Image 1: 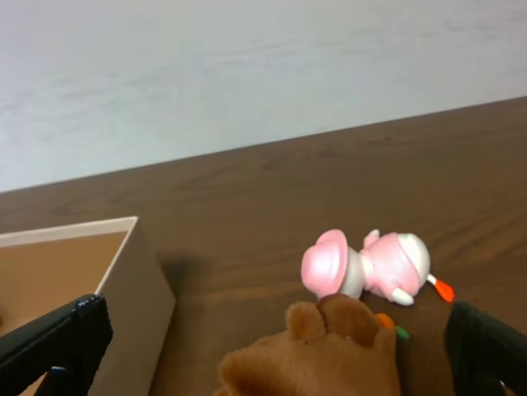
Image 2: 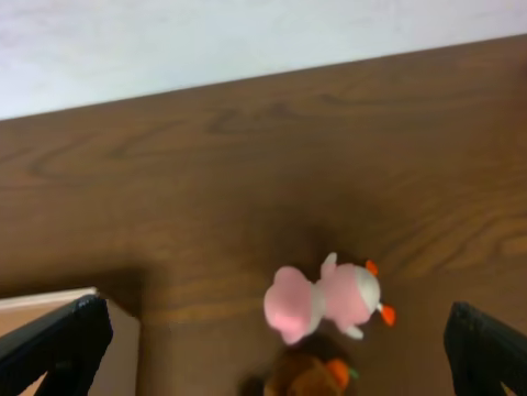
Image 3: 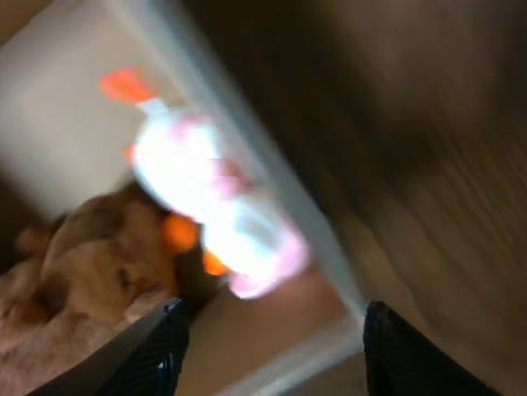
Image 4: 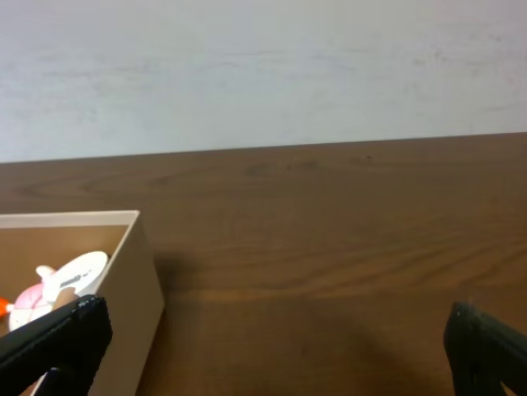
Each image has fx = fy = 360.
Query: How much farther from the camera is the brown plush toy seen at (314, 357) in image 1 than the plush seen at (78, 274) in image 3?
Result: 1 inch
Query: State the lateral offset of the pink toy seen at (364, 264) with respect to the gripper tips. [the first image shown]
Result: right by 3 inches
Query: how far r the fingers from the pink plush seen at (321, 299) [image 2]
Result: 9 inches
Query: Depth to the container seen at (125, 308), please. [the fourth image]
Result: 9 inches
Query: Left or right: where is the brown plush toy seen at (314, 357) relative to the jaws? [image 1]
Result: right
